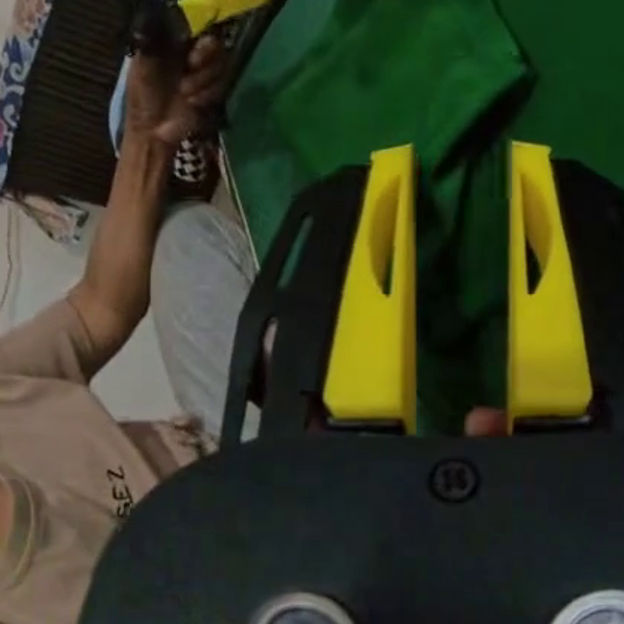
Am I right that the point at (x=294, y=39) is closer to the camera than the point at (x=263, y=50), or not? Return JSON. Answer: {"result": true}
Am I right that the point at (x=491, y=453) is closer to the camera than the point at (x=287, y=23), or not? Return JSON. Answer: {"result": true}
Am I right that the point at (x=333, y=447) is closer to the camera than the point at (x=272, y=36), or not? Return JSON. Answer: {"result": true}
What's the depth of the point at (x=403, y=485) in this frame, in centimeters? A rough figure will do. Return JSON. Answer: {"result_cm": 6}
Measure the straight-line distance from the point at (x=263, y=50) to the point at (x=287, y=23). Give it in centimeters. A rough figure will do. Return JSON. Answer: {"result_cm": 7}
